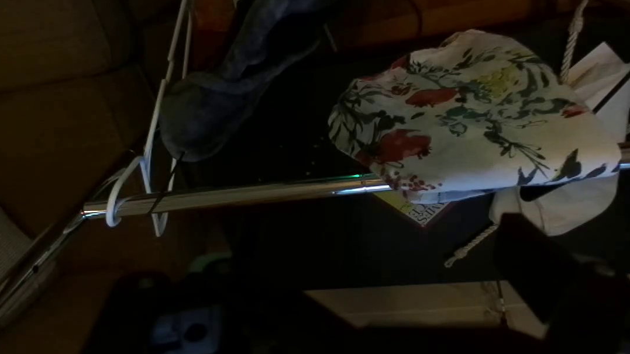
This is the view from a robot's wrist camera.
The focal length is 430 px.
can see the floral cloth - True
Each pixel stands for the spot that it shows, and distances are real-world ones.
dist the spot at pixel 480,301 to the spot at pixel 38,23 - 55.3 in
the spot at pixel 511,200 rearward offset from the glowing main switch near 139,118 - Not in this picture
